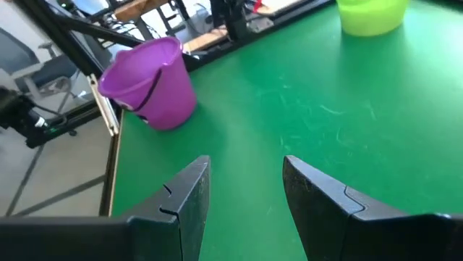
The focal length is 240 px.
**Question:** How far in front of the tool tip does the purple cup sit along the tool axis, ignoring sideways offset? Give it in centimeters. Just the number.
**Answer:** 27.4

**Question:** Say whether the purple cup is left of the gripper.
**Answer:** Yes

